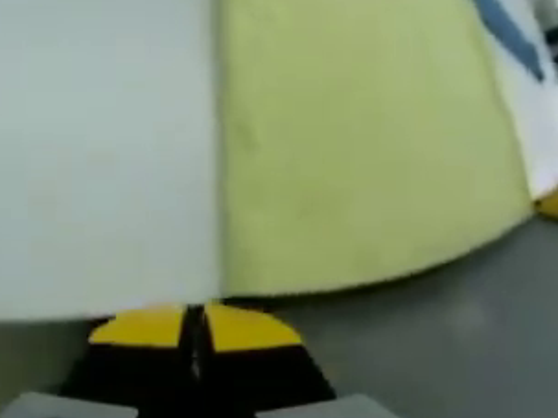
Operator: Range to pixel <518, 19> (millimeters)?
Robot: roughly 582 millimeters
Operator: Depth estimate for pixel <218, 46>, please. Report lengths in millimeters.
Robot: roughly 168 millimeters
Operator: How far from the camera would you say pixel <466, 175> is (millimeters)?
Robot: roughly 290 millimeters
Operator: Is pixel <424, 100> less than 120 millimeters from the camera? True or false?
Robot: false
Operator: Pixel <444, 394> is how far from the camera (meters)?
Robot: roughly 0.252 meters
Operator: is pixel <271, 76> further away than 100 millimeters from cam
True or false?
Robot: true
